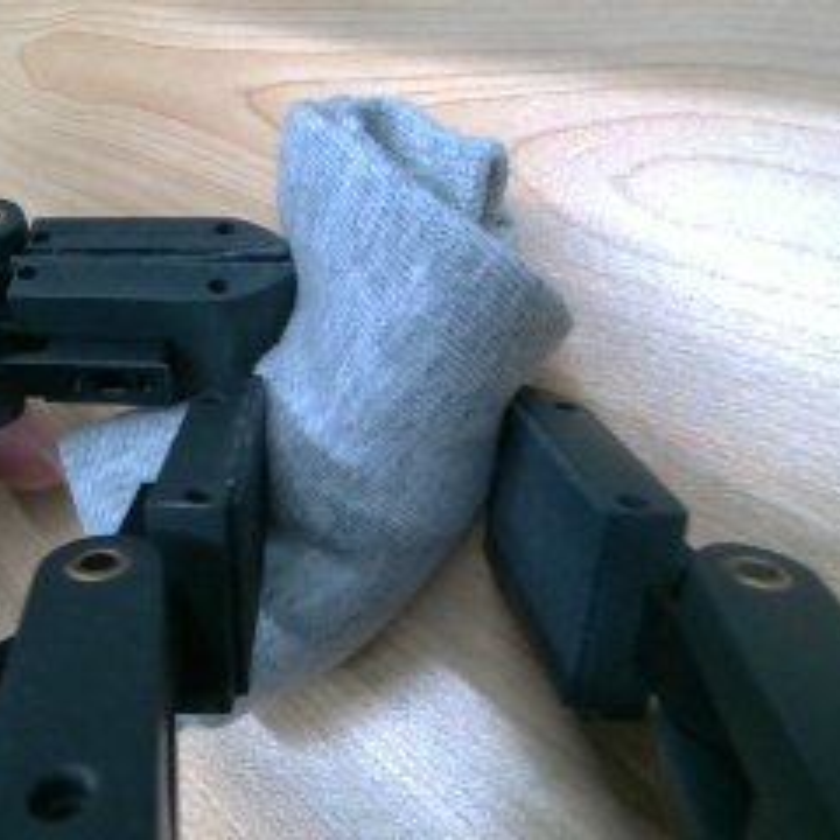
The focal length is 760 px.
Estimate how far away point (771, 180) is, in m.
0.11
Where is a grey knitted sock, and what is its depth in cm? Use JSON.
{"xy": [428, 320], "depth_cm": 7.9}
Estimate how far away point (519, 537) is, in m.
0.09
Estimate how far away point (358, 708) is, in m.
0.11
